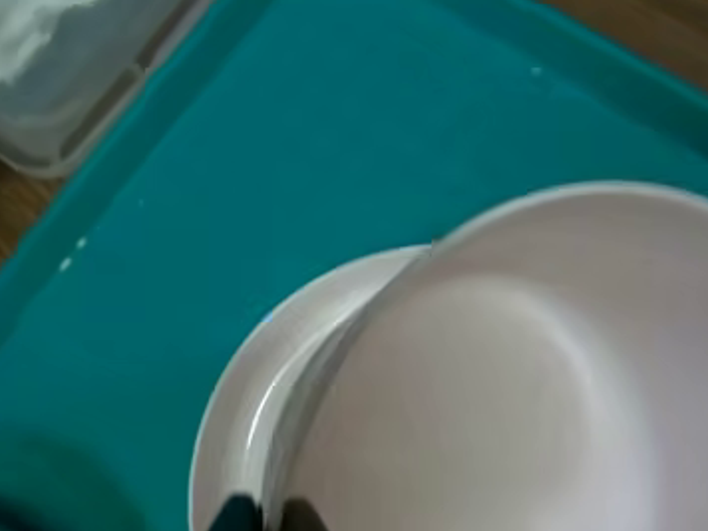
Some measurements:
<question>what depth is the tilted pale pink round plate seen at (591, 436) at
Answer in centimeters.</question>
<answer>15.0 centimeters or so.</answer>
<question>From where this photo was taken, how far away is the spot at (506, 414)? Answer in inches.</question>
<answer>That's 5.7 inches.</answer>
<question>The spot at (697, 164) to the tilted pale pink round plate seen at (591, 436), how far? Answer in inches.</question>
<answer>Around 6.7 inches.</answer>
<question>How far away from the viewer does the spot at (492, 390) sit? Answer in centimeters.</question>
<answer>Looks like 14.5 centimeters.</answer>
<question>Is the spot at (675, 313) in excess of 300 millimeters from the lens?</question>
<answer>Nope.</answer>
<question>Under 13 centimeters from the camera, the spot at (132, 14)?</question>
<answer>Nope.</answer>
